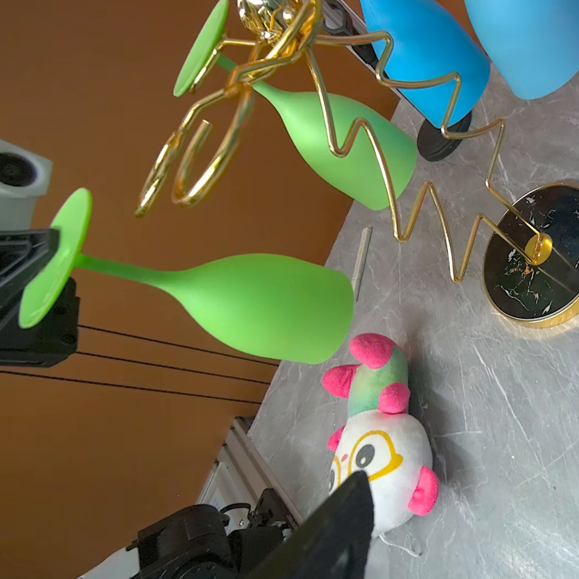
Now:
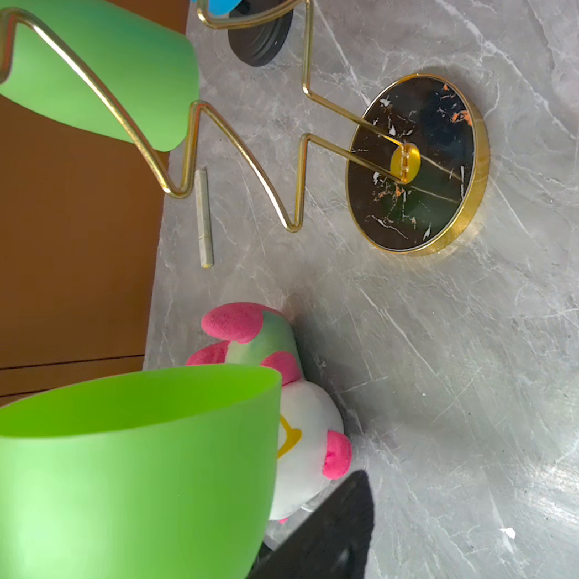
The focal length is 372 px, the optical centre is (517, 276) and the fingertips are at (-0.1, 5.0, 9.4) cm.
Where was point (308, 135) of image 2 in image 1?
[480, 214]
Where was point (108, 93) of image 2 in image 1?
[387, 168]
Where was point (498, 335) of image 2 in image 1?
out of view
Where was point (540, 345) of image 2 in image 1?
out of view
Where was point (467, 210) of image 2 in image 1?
out of view
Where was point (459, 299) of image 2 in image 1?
[563, 374]
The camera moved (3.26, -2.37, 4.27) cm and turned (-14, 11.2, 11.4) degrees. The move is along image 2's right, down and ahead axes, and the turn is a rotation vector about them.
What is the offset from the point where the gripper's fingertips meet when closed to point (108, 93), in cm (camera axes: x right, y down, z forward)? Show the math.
Same point in image 1: (387, 168)
Lens distortion: small
Corrected for the turn = (387, 168) rotated by (14, -11.2, -11.4) degrees = (244, 85)
Disparity in x = 244 - 108 = 136 px
Pixels from centre = 244 - 517 = -273 px
Depth = (focal length · move right - pixels from centre · move ahead) / disparity = (372 · 3.26 - (-273) · 4.27) / 136 = (1212.72 - (-1165.71)) / 136 = 2378.43 / 136 = 17.5 cm
Right of the camera ≈ -19.3 cm
Down from the camera ≈ -8.1 cm
From the fingertips = (right, down, depth) - fingertips = (-19.3, -8.1, 17.5) - (-0.1, 5.0, 9.4) = (-19.2, -13.1, 8.1) cm
Would the fingertips close on that exact spot? no
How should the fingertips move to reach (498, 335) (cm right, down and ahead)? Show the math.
Same point in image 1: out of view, so can't triangulate
Depth ≈ 31.3 cm
Right of the camera ≈ -1.6 cm
Down from the camera ≈ 4.6 cm
From the fingertips = (right, down, depth) - fingertips = (-1.6, 4.6, 31.3) - (-0.1, 5.0, 9.4) = (-1.5, -0.4, 21.9) cm
Would the fingertips close on that exact spot? no
